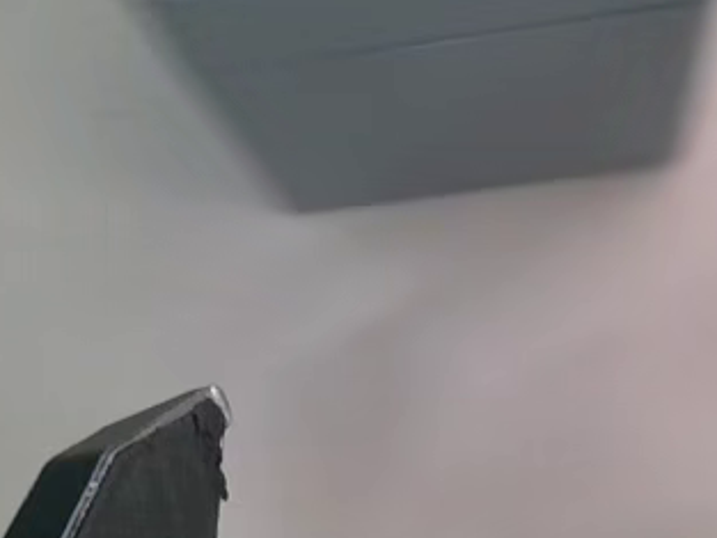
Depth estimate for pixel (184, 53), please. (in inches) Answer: About 4.6 in
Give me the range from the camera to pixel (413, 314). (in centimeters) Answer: About 14.2 cm
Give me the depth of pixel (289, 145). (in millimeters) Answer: About 139 mm
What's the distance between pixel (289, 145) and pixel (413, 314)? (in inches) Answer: About 1.3 in
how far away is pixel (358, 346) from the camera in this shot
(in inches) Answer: About 5.5 in
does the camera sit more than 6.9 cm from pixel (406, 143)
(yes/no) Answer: Yes
